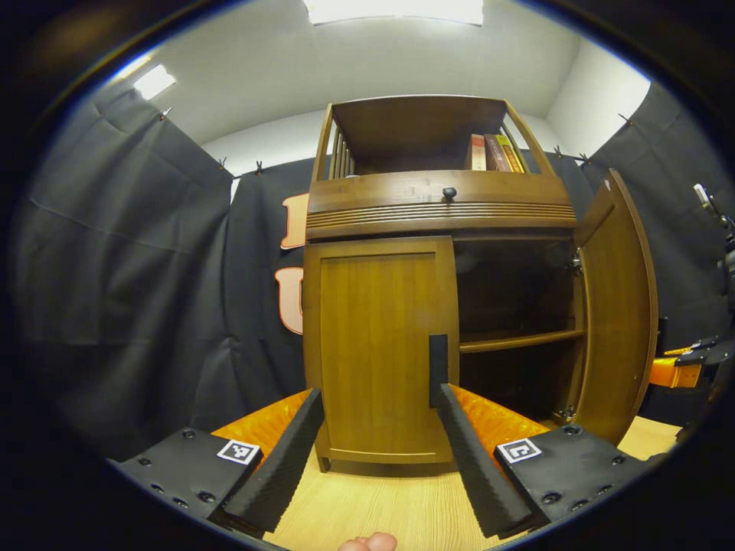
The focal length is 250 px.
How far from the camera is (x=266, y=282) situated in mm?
1078

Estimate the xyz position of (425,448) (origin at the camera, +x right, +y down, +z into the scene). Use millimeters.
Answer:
(107, 378, 352)

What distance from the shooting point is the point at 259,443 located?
0.08m

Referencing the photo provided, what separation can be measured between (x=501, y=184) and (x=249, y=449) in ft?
1.83

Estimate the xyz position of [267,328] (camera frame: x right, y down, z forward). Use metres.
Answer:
(-0.469, 0.279, 1.055)

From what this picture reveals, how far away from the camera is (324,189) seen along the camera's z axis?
49.7 cm

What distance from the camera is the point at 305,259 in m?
0.46

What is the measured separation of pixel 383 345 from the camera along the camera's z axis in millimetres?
407

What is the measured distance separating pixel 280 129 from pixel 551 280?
2.62 metres

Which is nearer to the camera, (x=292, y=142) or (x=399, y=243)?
(x=399, y=243)

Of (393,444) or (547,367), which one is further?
(547,367)

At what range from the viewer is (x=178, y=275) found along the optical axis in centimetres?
77.1

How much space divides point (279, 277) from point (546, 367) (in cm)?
105.6

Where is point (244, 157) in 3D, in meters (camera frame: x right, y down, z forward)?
(-1.257, -1.361, 1.993)

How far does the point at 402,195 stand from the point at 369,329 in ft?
0.96

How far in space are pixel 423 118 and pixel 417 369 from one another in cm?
85.5

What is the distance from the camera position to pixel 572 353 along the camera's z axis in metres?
0.36

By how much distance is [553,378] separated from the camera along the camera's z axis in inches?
16.94

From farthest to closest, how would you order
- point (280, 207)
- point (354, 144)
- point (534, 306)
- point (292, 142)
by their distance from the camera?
point (292, 142) > point (280, 207) > point (354, 144) > point (534, 306)

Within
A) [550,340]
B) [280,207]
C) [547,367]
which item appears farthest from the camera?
[280,207]

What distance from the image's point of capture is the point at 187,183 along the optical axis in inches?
32.27

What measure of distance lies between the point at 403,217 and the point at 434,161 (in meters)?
0.61

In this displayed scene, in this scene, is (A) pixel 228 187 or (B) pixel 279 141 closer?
(A) pixel 228 187
